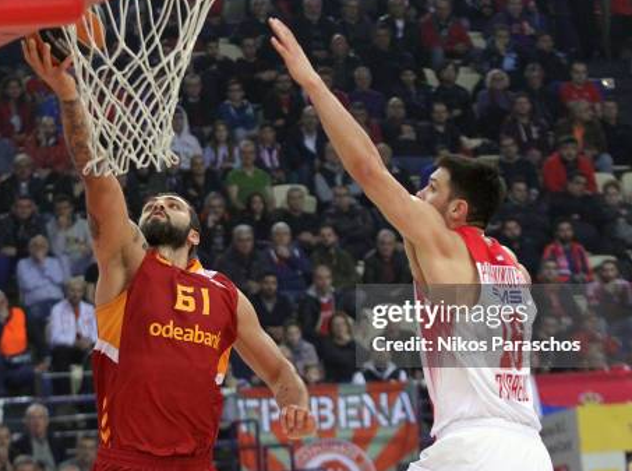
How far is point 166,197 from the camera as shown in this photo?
274 inches

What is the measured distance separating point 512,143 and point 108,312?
38.8 feet

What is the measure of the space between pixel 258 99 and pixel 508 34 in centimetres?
351

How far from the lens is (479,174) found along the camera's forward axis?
652 cm

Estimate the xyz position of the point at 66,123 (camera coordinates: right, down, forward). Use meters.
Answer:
(-0.97, -0.43, 6.69)

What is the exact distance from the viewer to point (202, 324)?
6.82 metres

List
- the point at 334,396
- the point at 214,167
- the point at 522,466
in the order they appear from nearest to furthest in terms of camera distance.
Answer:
the point at 522,466 < the point at 334,396 < the point at 214,167

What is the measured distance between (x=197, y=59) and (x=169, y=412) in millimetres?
12458

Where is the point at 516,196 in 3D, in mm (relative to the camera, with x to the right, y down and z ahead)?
(2014, -392, 17357)

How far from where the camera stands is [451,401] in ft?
20.9

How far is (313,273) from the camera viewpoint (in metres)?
15.9

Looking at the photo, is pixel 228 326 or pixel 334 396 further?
pixel 334 396

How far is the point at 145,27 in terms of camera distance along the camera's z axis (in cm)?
1578

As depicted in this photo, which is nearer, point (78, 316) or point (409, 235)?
point (409, 235)

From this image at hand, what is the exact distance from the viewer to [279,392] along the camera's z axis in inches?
284

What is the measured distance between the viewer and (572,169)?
18.2m

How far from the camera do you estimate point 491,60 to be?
2003 cm

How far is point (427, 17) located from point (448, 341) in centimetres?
1422

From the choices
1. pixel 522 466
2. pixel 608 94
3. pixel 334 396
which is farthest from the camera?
pixel 608 94

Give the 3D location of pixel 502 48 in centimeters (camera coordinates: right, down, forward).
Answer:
(218, -218, 2013)

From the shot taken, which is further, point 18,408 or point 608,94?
point 608,94

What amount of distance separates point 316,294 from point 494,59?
5660 millimetres

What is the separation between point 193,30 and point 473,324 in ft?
6.47
